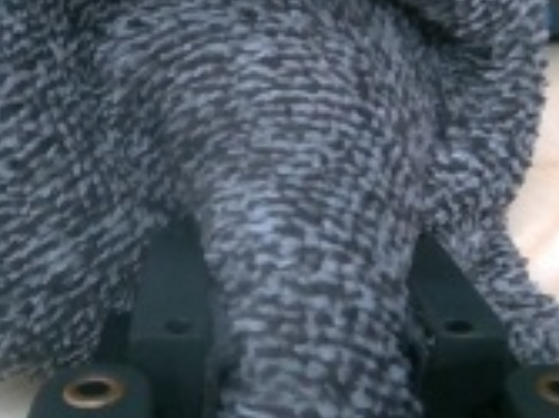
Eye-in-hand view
[request] Pick the nearer of the spot at (x=416, y=376) and the spot at (x=466, y=132).
[reply] spot at (x=416, y=376)
[request] depth from camera for the grey cloth at (x=229, y=115)
Measure in cm.
[reply] 7.6
[request] Distance of the spot at (x=366, y=178) from the lens? Measure in cm.
[reply] 7.5
[request] Next, the distance between the grey cloth at (x=229, y=115) and the spot at (x=246, y=229). Measure in cm.
[reply] 1.3
[request] Tell me the distance between the spot at (x=202, y=285) and the spot at (x=416, y=376). Measure in cm.
[reply] 2.2
[request] The spot at (x=366, y=178) from the spot at (x=466, y=132), distance? Measure in cm.
[reply] 2.6
[request] What's the distance to the spot at (x=246, y=229) from the camera position? Measure in cm.
[reply] 7.1
